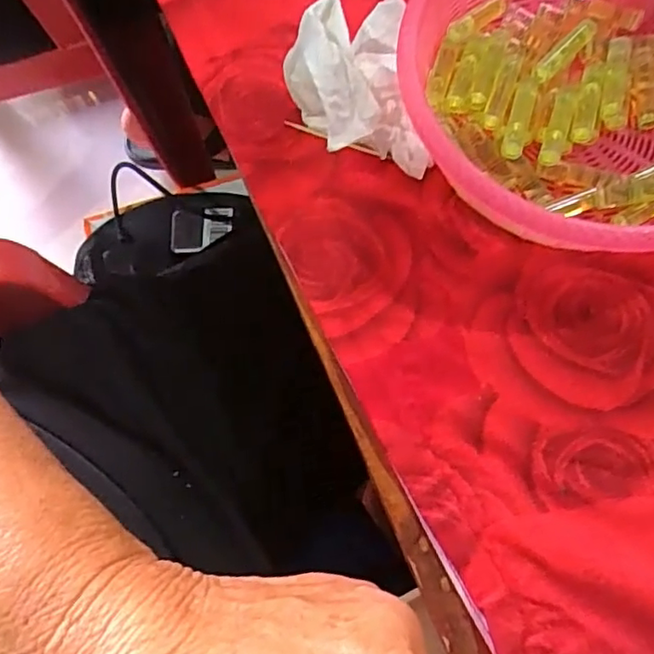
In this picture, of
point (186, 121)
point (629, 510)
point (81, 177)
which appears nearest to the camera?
point (629, 510)

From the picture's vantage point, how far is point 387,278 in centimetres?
27.5

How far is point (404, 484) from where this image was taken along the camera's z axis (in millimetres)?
248

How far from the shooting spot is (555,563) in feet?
0.774

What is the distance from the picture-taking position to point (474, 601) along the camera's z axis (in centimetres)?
23.3

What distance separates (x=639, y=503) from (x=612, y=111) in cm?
18.0

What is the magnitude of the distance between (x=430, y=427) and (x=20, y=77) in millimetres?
510

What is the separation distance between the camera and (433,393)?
10.09 inches

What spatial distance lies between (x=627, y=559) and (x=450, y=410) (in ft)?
0.292

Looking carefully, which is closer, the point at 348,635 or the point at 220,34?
the point at 348,635

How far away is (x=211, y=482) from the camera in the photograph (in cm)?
30.7

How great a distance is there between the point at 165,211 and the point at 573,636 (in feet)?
1.879

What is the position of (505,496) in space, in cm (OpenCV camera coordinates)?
(7.3, 7.0, 24.5)

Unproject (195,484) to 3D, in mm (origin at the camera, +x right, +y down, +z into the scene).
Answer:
(-67, 81, 305)

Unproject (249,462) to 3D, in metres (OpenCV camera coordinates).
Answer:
(-0.041, 0.071, 0.313)

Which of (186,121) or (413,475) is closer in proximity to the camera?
(413,475)

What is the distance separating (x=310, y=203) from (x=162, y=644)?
0.648ft

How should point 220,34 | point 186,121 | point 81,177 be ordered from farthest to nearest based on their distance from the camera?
point 81,177, point 186,121, point 220,34

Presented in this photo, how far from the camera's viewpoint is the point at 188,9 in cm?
31.9

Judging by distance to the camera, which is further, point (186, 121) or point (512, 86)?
point (186, 121)

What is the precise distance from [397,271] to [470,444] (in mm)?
84

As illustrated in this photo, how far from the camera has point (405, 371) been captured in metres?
0.259

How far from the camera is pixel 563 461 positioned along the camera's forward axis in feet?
0.820
